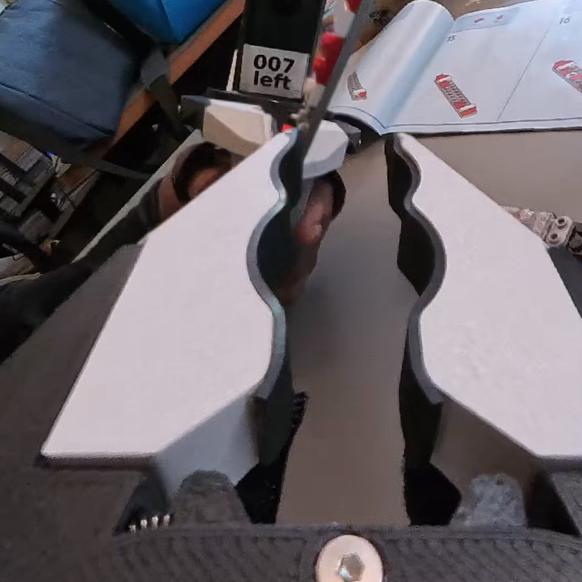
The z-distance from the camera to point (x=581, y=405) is 71 mm.
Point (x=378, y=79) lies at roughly 403 mm from the camera.
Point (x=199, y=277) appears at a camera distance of 91 mm.
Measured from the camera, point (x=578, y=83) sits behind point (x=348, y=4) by 152 mm.
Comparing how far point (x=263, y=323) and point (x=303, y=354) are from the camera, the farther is point (x=303, y=354).
